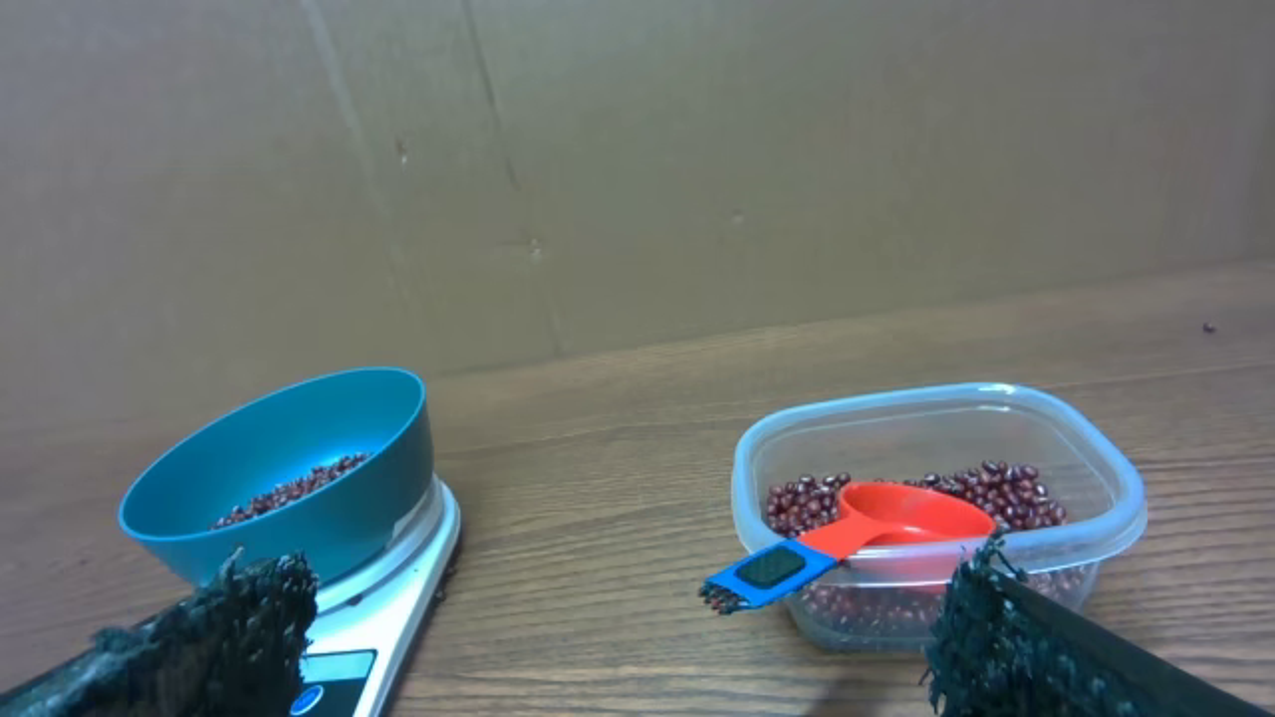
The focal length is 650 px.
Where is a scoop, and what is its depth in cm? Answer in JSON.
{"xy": [919, 514], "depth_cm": 30.3}
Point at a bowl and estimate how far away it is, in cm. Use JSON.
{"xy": [351, 411], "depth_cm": 44.7}
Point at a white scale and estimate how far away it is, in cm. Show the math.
Pixel: (373, 606)
Edge pixels: (337, 581), (420, 624)
Apparent span = sqrt((420 - 337)**2 + (624 - 581)**2) = 93 px
Actual span ~ 5.2 cm
Depth = focal length * actual span / apparent span = 650 * 5.2 / 93 = 36.3 cm
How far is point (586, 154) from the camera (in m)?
0.57
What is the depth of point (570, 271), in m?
0.62
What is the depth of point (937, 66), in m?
0.51
